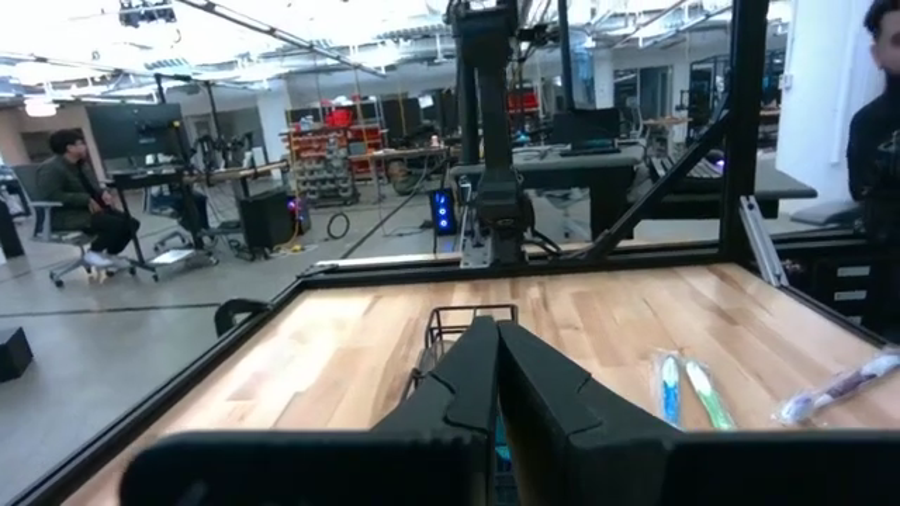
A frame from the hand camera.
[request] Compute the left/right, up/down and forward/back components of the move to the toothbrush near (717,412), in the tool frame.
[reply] 221mm to the right, 209mm down, 231mm forward
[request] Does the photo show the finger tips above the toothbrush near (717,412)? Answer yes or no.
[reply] Yes
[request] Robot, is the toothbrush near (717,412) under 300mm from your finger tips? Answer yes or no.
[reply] No
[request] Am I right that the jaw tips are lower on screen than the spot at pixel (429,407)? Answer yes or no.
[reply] No
